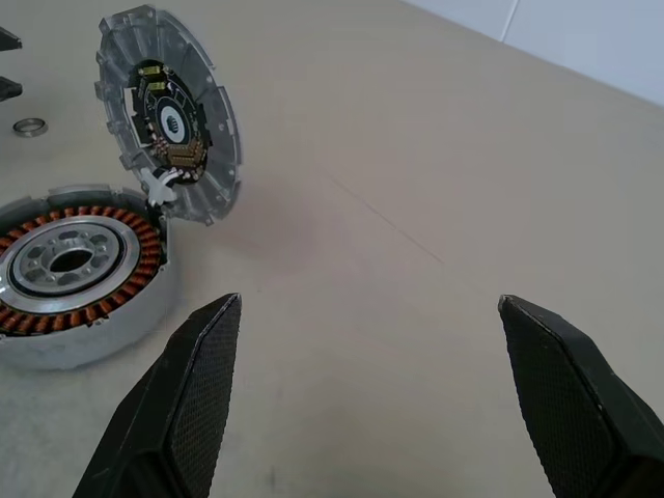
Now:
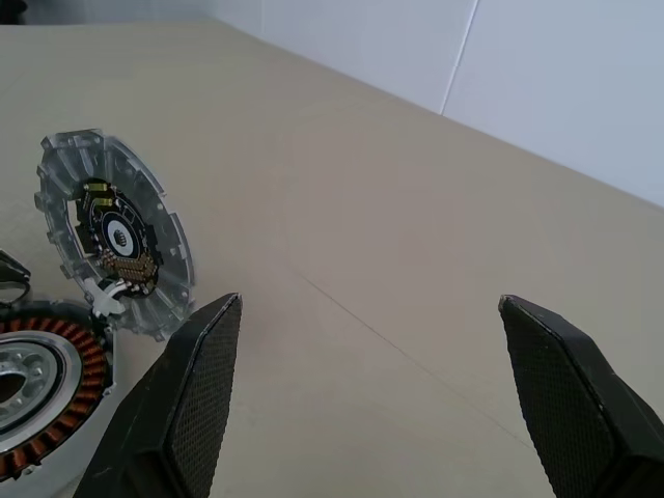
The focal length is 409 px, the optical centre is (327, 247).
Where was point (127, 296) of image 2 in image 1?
[178, 183]
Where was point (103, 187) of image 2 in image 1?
[156, 69]
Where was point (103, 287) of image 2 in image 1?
[157, 176]
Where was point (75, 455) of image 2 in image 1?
[135, 317]
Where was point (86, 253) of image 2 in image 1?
[142, 143]
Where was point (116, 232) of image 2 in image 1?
[169, 119]
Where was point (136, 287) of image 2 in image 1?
[187, 175]
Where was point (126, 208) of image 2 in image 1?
[177, 91]
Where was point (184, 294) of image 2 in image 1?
[231, 172]
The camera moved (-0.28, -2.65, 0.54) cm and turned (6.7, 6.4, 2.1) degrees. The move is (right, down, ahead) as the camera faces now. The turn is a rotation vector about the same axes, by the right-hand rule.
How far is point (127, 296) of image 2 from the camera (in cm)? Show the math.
In image 1: (178, 183)
Lens distortion: small
With the camera's turn undone = (178, 183) rotated by (-6.7, -6.4, -2.1) degrees = (124, 236)
Parallax in y = 236 − 296 = -60 px
Pixels from centre = 236 − 247 = -11 px
Depth = (focal length × move down − pixels from centre × move ahead) ÷ parallax = (409 × (-2.65) − (-11) × 0.54) ÷ (-60) = (-1083.85 − (-5.94)) ÷ (-60) = -1077.91 ÷ (-60) = 18.0 cm
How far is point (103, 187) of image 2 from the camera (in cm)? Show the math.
In image 1: (156, 69)
Lens distortion: small
With the camera's turn undone = (156, 69) rotated by (-6.7, -6.4, -2.1) degrees = (103, 123)
Parallax in y = 123 − 187 = -64 px
Pixels from centre = 123 − 247 = -124 px
Depth = (focal length × move down − pixels from centre × move ahead) ÷ parallax = (409 × (-2.65) − (-124) × 0.54) ÷ (-64) = (-1083.85 − (-66.96)) ÷ (-64) = -1016.89 ÷ (-64) = 15.9 cm
